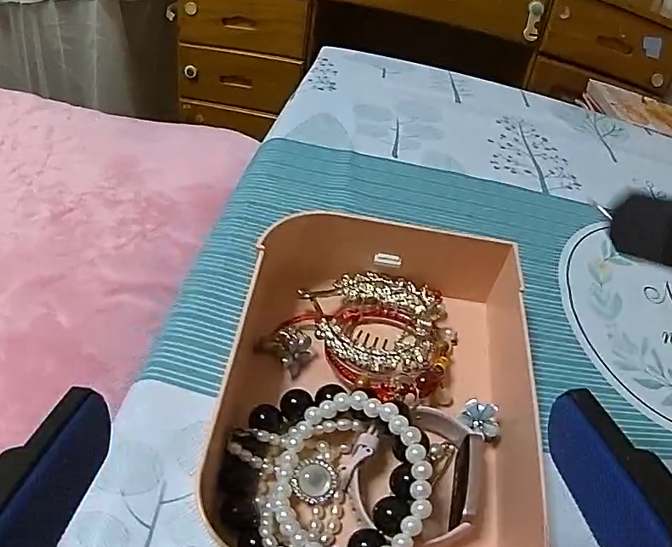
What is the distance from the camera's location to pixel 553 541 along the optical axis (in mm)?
202

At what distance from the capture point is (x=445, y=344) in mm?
257

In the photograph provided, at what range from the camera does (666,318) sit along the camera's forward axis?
0.311 metres

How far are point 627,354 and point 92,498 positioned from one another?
0.303 meters

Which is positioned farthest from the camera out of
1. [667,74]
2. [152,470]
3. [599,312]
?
[667,74]

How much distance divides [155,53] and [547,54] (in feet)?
3.104

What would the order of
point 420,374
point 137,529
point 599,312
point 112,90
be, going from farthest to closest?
point 112,90 → point 599,312 → point 420,374 → point 137,529

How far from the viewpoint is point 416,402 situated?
0.230m

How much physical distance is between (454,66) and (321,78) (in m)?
0.722

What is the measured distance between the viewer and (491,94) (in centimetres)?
51.5

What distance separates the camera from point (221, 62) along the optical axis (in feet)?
3.832

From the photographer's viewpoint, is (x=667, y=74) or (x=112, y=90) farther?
(x=112, y=90)

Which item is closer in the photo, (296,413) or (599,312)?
(296,413)

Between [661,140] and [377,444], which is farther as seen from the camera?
[661,140]

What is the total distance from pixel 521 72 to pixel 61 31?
109.9 cm

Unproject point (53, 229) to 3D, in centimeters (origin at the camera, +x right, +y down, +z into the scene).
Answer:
(-28.2, -4.1, 46.8)

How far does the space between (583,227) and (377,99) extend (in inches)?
8.71

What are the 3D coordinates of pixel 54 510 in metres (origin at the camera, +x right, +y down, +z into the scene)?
(-0.051, 0.045, 0.079)

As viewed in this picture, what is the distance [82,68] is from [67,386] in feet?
3.420

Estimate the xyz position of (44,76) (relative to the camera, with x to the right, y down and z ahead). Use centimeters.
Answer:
(-76.6, -51.0, 114.8)

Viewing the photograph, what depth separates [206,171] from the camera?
56.3 cm

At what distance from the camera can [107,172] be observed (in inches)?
21.17

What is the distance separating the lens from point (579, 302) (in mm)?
312
